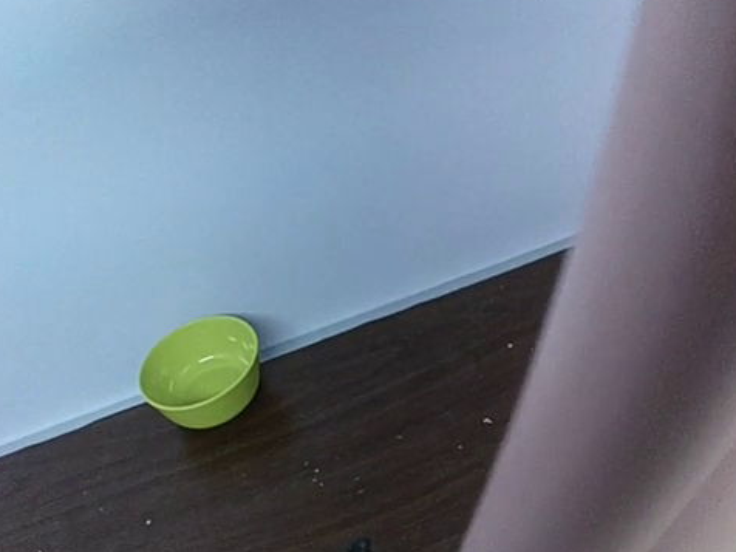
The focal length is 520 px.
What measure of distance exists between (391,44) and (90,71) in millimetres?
251

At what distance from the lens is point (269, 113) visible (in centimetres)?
41.7

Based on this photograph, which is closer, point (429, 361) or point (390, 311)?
point (429, 361)

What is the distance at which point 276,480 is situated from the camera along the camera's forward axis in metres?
0.373

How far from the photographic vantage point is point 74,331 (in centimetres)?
44.0

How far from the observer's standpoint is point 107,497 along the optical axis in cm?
37.9

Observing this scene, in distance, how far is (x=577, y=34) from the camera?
1.531 ft

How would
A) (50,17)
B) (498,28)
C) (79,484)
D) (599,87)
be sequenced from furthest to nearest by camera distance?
(599,87), (498,28), (79,484), (50,17)

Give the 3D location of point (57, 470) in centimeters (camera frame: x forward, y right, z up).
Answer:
(40.8, -29.5, -17.7)

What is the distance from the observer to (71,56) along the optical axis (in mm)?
339

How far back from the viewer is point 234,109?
15.94 inches

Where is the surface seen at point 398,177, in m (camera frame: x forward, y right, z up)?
(0.482, 0.028, 0.093)

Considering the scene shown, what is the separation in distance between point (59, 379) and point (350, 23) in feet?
1.408

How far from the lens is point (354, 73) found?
1.387 ft

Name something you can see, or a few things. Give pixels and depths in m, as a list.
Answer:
- lime-green bowl (198, 371): 0.467 m

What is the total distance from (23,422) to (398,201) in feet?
1.504

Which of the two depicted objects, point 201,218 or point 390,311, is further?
point 390,311

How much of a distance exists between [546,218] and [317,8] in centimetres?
34.0
